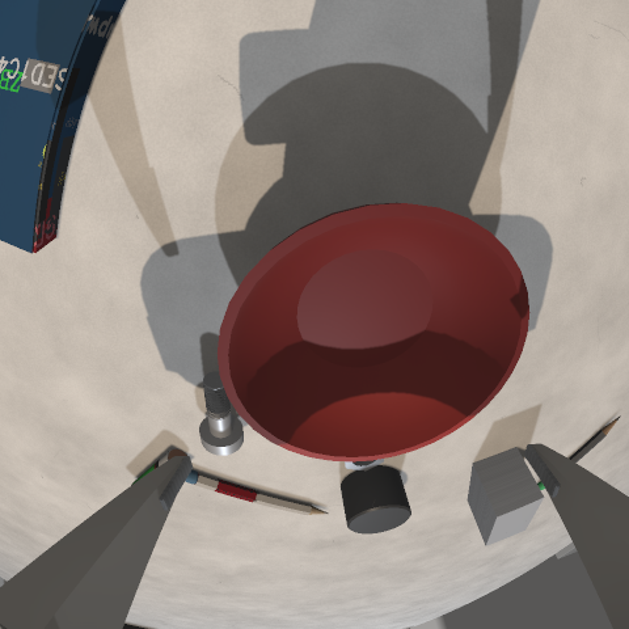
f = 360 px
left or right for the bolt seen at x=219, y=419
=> Left
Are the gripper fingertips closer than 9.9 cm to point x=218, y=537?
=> No
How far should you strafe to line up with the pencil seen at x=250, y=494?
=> Left by 5.8 cm
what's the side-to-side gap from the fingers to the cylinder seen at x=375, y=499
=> Right by 1.0 cm
